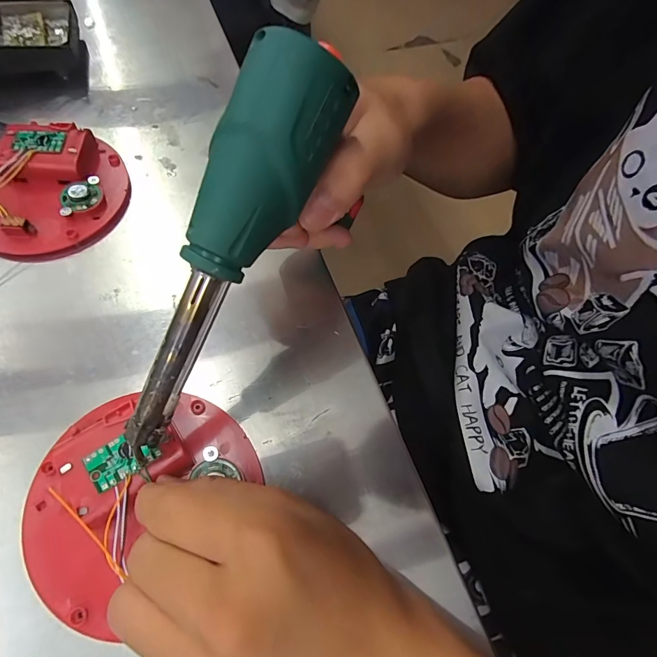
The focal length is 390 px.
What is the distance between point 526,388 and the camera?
0.323m

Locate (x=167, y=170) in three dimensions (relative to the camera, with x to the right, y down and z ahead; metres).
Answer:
(-0.132, -0.126, 0.310)

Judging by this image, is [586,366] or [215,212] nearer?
[215,212]

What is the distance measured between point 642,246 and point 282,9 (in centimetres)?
81.3

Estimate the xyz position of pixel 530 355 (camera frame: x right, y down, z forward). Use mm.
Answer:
(158, 24, 329)

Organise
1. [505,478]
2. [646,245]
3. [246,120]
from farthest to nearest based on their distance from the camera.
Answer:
1. [505,478]
2. [646,245]
3. [246,120]

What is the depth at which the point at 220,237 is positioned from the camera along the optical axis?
143 millimetres

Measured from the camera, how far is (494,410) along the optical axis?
0.299 metres

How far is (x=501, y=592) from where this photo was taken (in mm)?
284

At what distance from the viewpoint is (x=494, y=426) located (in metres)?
0.296

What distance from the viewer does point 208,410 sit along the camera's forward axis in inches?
8.63

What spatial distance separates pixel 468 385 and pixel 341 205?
7.24 inches

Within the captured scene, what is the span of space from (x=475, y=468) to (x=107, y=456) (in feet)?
0.776

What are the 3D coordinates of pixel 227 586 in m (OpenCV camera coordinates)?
(-0.034, 0.087, 0.122)

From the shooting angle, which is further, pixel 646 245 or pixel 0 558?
pixel 646 245

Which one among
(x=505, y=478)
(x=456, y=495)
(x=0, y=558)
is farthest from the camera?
(x=456, y=495)

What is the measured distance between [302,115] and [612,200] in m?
0.210

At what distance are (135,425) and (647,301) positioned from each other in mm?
282

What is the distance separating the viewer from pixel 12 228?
0.832 ft

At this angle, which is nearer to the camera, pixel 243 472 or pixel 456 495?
pixel 243 472

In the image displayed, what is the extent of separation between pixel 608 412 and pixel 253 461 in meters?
0.227

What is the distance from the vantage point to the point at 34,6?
1.151 ft

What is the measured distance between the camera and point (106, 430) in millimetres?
191
